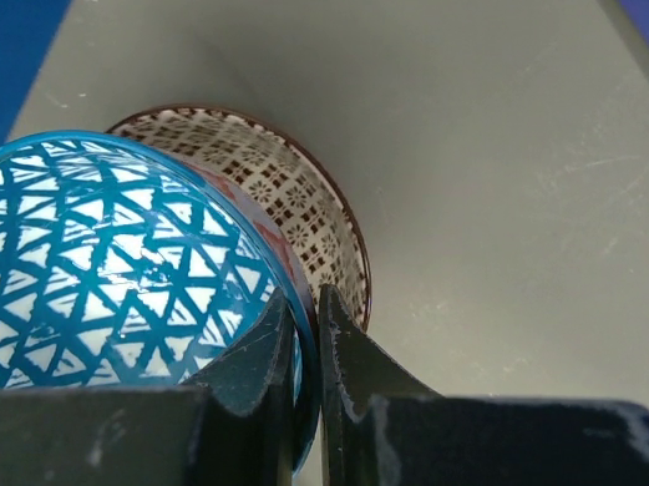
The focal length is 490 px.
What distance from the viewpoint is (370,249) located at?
21.1 cm

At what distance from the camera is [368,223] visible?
0.685 feet

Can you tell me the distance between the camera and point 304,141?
0.206 meters

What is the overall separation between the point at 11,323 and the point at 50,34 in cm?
13.9

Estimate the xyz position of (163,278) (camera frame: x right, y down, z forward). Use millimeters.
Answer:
(-55, 12, 168)

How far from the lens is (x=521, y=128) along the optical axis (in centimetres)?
18.4

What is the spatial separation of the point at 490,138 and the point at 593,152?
3.8cm

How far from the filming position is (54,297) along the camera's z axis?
0.160 m

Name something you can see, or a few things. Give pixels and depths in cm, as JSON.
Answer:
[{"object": "blue-and-white bowl", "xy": [99, 263], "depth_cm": 16.5}]

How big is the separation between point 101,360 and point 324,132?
0.120 meters

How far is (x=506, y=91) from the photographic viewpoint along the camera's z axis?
0.182 metres

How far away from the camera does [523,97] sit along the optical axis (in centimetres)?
18.1

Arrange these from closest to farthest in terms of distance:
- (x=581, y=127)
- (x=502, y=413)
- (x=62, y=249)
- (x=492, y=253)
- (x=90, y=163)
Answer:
(x=502, y=413)
(x=90, y=163)
(x=62, y=249)
(x=581, y=127)
(x=492, y=253)

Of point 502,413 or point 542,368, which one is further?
point 542,368

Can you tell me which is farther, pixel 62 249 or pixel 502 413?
pixel 62 249

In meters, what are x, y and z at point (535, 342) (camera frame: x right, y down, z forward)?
(0.088, 0.041, 0.205)

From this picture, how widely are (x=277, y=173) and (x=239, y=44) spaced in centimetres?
7.0

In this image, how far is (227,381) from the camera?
7.8 cm
